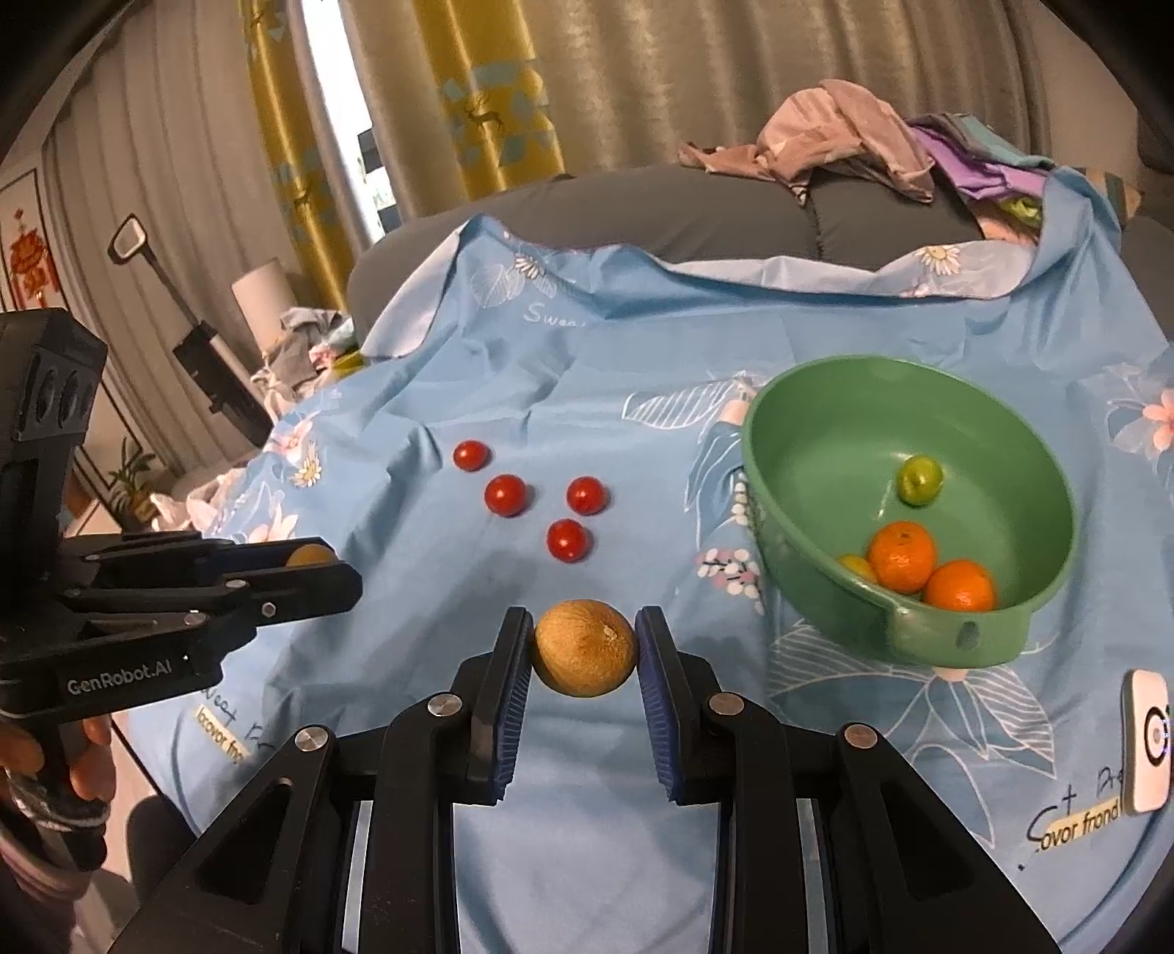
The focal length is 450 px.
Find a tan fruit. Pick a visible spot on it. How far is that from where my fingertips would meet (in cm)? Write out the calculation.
Where the fingertips would meet: pixel (588, 628), depth ≈ 12.9 cm
Tan fruit: pixel (585, 648), depth ≈ 10.4 cm
Ahead = object depth - fingertip depth = 10.4 - 12.9 = -2.5 cm
Right of the fingertips ≈ -0.1 cm
Down from the fingertips ≈ -0.2 cm
Distance = sqrt(ahead^2 + right^2 + down^2) = sqrt((-2.5)^2 + (-0.1)^2 + (-0.2)^2) = 2.5 cm
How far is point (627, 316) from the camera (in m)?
0.572
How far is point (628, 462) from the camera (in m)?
0.342
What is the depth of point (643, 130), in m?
0.745
